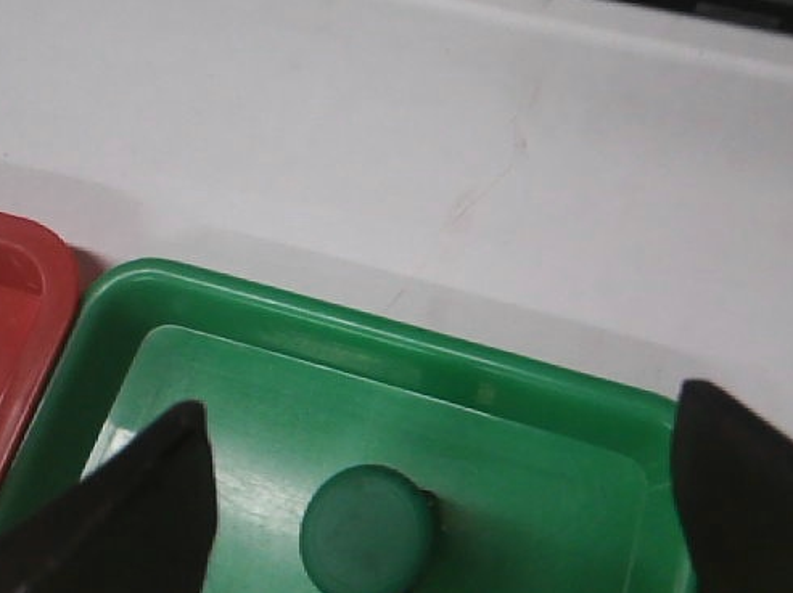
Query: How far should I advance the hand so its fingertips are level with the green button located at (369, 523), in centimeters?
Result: about 8.5 centimeters
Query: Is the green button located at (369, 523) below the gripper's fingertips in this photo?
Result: yes
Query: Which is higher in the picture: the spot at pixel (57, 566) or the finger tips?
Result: the finger tips
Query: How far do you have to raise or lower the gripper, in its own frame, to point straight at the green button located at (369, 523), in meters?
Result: down: 0.085 meters
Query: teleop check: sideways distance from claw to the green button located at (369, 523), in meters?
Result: left: 0.022 meters
